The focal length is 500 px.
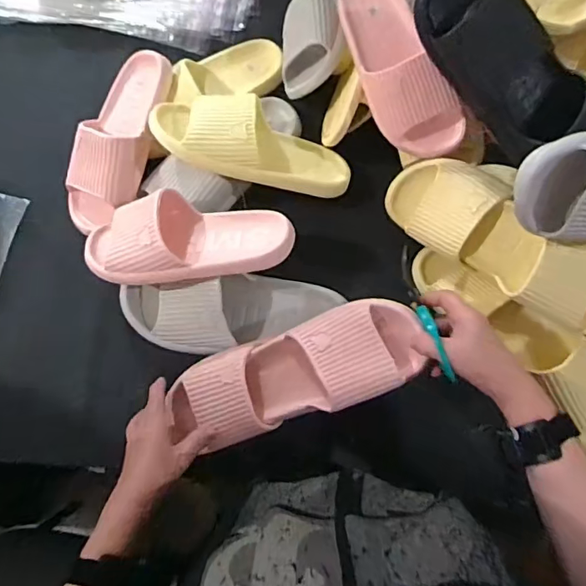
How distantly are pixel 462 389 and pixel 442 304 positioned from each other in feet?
0.305

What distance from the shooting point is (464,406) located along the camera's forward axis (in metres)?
0.529

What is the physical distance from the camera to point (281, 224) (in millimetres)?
591

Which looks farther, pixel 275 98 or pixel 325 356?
pixel 275 98

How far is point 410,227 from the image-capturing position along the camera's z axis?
25.24 inches

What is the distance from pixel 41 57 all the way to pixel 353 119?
21.61 inches

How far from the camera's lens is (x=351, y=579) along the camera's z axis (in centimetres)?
30.3

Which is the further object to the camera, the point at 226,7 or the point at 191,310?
the point at 226,7

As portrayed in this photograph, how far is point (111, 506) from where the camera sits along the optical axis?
0.488 meters

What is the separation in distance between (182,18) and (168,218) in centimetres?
38.2

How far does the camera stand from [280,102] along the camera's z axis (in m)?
0.727

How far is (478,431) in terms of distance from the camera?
517mm

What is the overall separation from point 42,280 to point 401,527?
62.7cm

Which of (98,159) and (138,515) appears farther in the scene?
(98,159)

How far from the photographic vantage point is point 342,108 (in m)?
0.654

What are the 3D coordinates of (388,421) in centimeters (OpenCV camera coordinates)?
(10.8, 14.6, 56.8)

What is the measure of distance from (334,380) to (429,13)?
40.2 centimetres

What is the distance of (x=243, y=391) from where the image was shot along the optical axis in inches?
22.12

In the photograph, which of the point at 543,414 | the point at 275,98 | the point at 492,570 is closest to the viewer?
the point at 492,570

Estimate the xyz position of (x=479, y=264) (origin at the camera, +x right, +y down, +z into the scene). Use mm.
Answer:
(237, -37, 638)

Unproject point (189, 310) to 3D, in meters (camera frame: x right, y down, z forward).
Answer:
(-0.126, 0.021, 0.613)

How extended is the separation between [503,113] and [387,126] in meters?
0.134

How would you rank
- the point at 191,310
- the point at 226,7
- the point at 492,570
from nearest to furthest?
the point at 492,570, the point at 191,310, the point at 226,7
